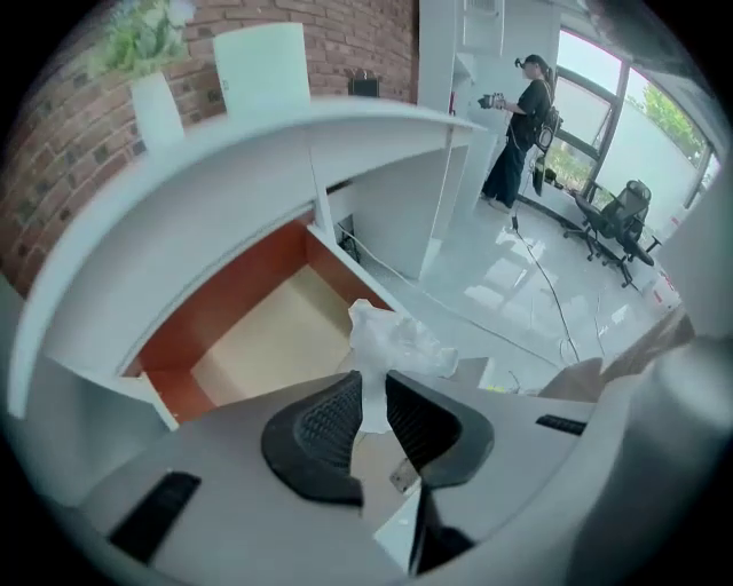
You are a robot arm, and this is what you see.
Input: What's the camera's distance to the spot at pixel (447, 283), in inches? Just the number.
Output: 36.7
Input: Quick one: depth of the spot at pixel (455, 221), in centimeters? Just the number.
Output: 119.7
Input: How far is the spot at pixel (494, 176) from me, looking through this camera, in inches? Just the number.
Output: 50.8
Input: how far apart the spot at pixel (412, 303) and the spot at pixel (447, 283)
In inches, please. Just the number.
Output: 10.1
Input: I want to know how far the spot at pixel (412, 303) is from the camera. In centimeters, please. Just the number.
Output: 86.2
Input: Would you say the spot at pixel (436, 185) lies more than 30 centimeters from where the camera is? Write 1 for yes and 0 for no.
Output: 1
